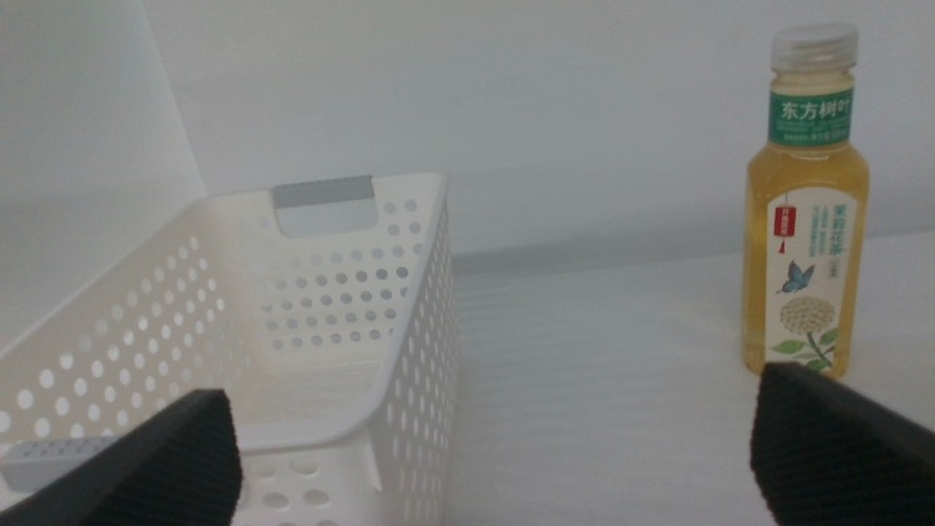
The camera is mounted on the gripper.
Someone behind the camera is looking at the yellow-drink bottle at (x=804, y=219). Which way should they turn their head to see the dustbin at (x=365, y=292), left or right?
left
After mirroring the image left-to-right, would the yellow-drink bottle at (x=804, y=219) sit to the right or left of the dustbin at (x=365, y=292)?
left
